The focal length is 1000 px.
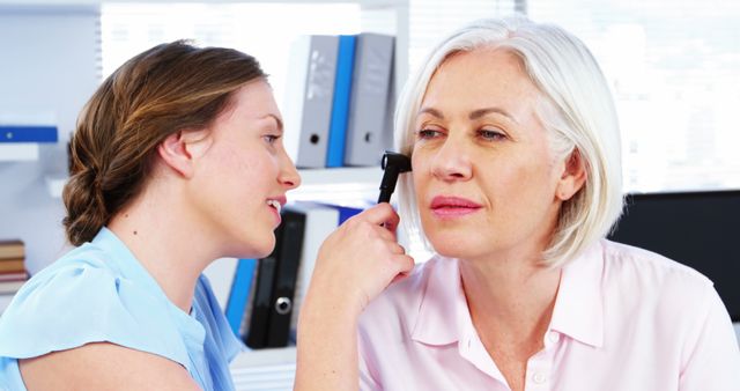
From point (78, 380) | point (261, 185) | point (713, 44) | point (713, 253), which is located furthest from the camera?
point (713, 44)

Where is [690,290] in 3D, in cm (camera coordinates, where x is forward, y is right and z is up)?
(152, 49, -14)

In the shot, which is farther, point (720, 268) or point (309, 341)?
point (720, 268)

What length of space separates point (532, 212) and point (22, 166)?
150 cm

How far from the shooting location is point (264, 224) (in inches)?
59.8

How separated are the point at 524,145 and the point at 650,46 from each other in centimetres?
229

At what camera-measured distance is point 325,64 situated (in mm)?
2326

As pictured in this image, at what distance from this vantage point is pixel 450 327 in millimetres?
1585

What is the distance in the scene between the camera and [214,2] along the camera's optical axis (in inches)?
86.7

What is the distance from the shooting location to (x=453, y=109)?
1.47 metres

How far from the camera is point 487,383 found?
154cm

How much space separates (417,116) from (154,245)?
1.45 ft

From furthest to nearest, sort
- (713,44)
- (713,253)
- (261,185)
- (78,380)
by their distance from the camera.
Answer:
1. (713,44)
2. (713,253)
3. (261,185)
4. (78,380)

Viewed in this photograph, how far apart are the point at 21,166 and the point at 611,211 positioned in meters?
1.56

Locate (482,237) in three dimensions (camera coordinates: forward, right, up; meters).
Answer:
(1.44, 0.16, -0.06)

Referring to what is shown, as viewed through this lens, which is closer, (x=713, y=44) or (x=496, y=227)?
(x=496, y=227)

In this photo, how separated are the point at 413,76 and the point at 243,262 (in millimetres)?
921

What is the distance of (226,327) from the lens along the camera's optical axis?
1755 millimetres

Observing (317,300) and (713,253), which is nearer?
(317,300)

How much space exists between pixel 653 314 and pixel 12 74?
5.57 feet

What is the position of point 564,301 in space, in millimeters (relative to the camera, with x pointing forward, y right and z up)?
(1556, 302, -164)

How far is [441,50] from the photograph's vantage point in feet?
5.02

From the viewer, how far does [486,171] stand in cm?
143
